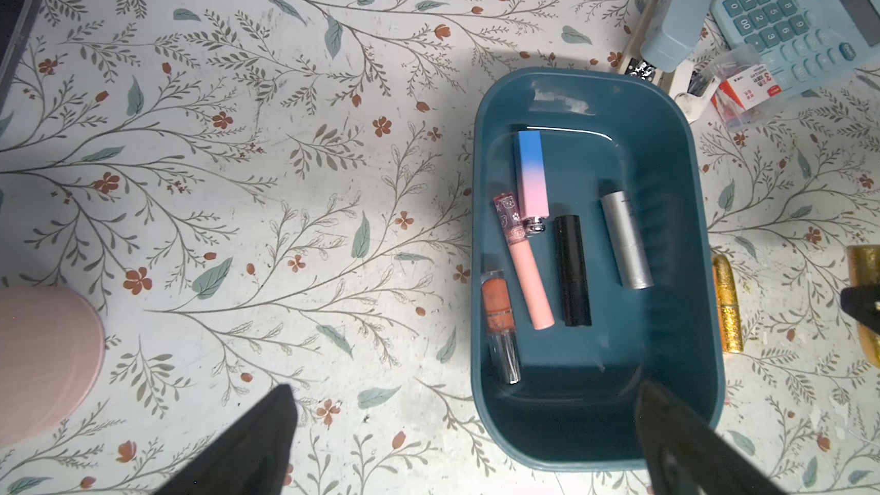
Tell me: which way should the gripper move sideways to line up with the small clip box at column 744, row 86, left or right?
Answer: right
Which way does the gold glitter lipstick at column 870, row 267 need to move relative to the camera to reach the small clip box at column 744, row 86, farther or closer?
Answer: farther
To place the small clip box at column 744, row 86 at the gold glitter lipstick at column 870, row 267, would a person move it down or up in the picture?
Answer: down
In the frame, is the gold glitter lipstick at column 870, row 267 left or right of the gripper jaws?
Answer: right
